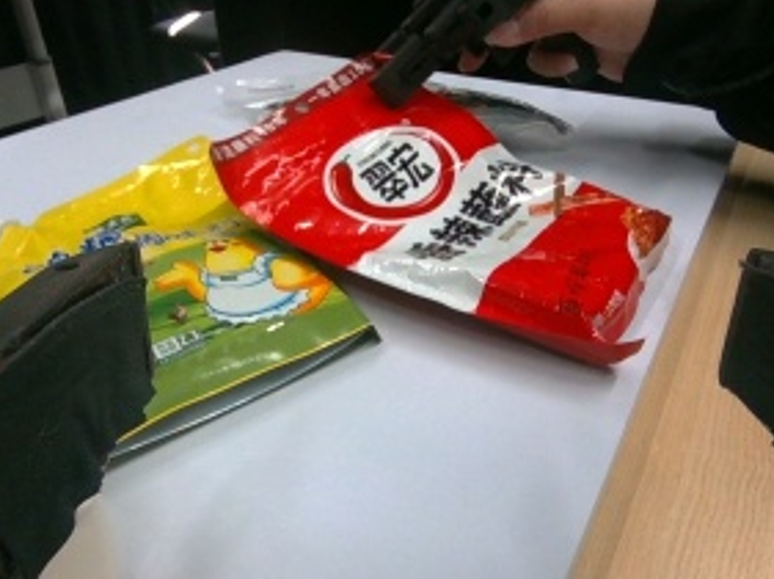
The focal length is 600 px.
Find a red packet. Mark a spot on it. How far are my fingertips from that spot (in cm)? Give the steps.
Where the fingertips would meet: pixel (434, 282), depth ≈ 11.2 cm
Red packet: pixel (389, 188), depth ≈ 30.9 cm
Forward = object depth − fingertip depth = 30.9 − 11.2 = 19.7 cm
Right of the fingertips ≈ -0.4 cm
Down from the fingertips ≈ -3.7 cm
Distance = √(forward² + right² + down²) = √(19.7² + (-0.4)² + (-3.7)²) = 20.0 cm
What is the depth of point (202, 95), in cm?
56.9
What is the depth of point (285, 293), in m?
0.252
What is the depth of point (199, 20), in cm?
183.3
